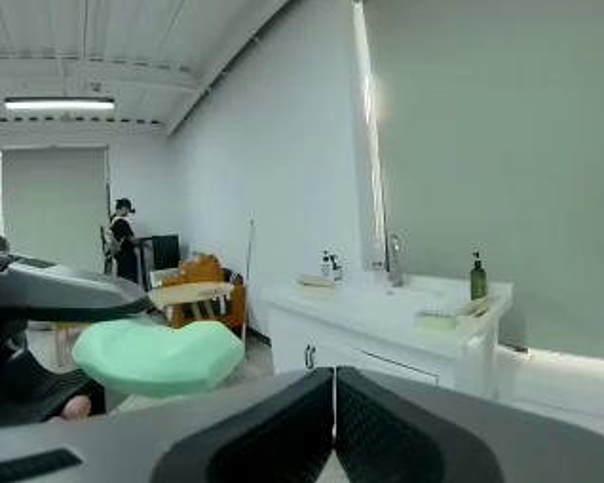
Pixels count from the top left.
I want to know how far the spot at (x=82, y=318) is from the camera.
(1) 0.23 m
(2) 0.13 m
(2)

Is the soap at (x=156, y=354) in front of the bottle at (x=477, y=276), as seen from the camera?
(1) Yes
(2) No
(1)

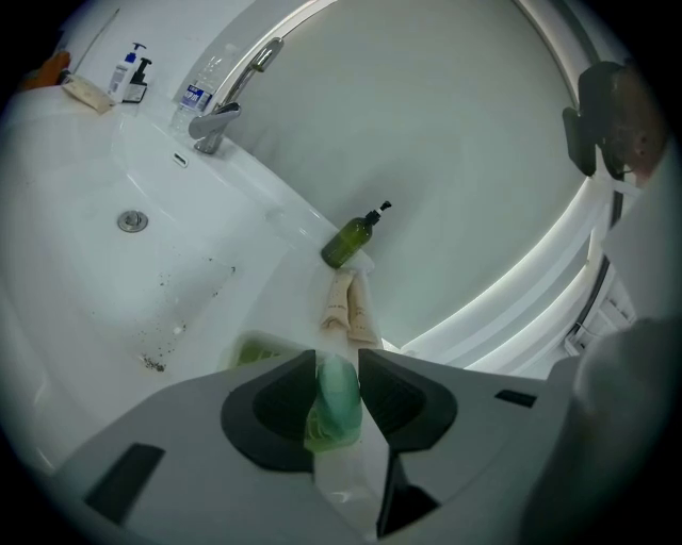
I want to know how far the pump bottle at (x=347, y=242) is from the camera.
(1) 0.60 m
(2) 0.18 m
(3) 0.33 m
(3)

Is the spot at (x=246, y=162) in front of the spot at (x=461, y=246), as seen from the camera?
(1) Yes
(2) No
(1)

